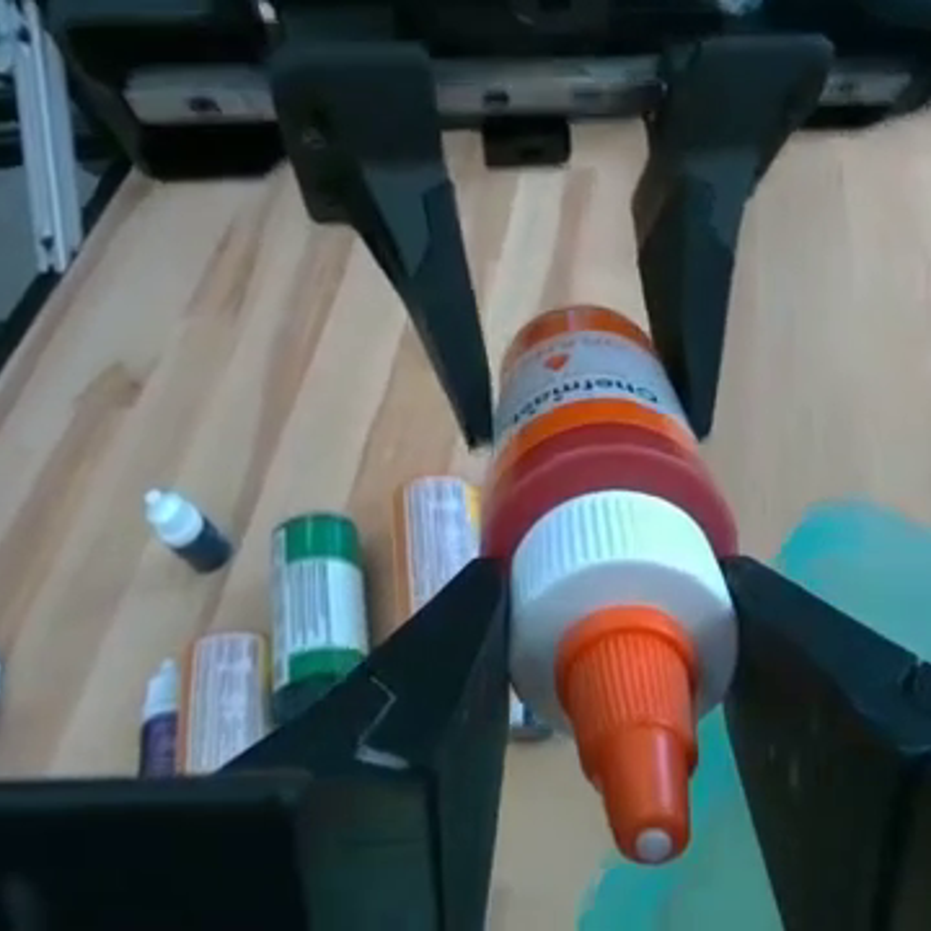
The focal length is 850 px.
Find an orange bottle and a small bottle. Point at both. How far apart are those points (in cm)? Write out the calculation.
Orange bottle: at (609, 515), depth ~ 9.7 cm
Small bottle: at (187, 534), depth ~ 34.8 cm
Gap in the image plane ~ 15.9 cm
Depth gap = 34.8 - 9.7 = 25.1 cm
Distance = sqrt(gap in the image plane**2 + depth gap**2) = sqrt(15.9**2 + 25.1**2) = 29.7 cm
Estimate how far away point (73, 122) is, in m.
0.541
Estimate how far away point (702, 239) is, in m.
0.166
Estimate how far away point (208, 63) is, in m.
0.161
